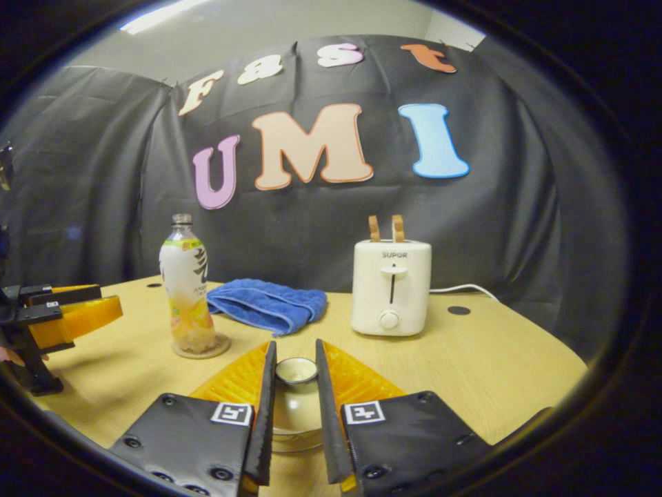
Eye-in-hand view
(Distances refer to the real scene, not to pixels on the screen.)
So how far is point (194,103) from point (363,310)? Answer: 1.25 m.
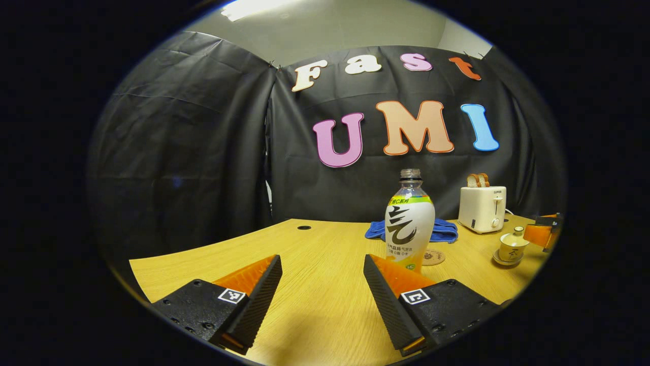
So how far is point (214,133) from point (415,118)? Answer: 0.99 m.
